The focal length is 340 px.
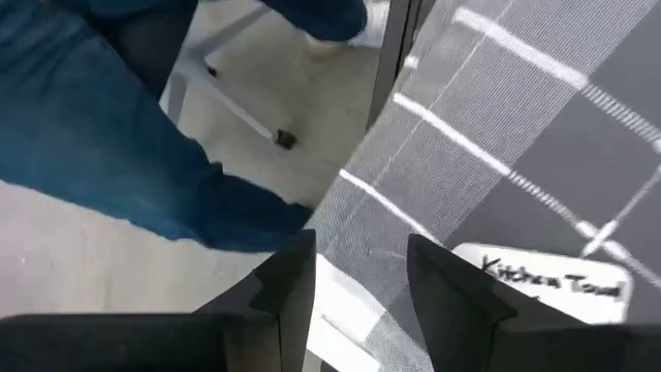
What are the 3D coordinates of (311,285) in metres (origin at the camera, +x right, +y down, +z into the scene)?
(-0.005, 0.026, 0.089)

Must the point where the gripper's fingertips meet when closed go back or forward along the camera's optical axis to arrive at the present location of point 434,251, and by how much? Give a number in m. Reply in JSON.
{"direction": "back", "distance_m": 0.020}

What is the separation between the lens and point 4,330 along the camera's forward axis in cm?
3.4

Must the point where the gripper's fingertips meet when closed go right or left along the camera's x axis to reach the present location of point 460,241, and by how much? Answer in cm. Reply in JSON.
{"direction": "right", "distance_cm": 3.4}

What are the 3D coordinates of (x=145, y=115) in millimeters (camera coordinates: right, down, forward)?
(-278, -108, 493)

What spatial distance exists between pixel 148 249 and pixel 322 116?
0.764 metres

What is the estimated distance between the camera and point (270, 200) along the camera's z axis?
634 mm

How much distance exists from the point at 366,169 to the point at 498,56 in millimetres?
58

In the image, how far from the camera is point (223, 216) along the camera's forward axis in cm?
53.5

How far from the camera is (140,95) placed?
50.5 centimetres

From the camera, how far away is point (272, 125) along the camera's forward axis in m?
0.994

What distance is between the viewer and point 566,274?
0.106 m

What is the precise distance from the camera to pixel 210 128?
1.053 metres

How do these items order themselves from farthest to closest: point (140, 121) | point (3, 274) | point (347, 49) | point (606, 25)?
point (3, 274) > point (347, 49) > point (140, 121) > point (606, 25)

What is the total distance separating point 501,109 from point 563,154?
0.078 ft

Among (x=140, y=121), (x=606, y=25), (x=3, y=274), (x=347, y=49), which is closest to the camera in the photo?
(x=606, y=25)

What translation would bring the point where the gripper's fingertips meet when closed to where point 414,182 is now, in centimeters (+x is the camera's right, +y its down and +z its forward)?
(1.9, -2.0, 0.9)

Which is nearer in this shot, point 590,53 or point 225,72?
point 590,53

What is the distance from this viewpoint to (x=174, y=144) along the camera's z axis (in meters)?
0.508

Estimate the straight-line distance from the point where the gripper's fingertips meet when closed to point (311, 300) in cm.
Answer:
2.7

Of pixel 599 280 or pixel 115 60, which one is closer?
pixel 599 280

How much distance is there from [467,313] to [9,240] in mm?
1822

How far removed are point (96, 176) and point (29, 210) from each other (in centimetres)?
121.0

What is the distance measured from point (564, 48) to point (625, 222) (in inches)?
2.25

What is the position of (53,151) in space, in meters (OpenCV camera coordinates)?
(-0.364, -0.047, 0.431)

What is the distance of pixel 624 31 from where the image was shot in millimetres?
99

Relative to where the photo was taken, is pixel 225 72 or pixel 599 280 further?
pixel 225 72
